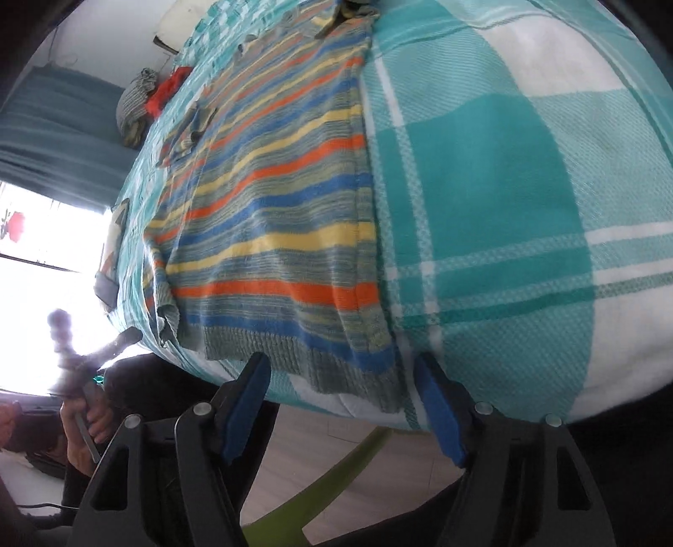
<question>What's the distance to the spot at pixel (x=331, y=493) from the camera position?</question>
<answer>30.6 cm</answer>
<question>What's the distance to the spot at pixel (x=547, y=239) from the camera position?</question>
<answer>7.6 cm</answer>
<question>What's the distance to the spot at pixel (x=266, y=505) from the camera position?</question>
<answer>78.0 cm</answer>
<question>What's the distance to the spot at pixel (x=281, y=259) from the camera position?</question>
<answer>13.6 cm</answer>
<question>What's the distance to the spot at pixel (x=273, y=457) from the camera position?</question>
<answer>77.8 cm</answer>
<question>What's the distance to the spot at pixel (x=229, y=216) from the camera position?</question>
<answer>18.3 cm</answer>
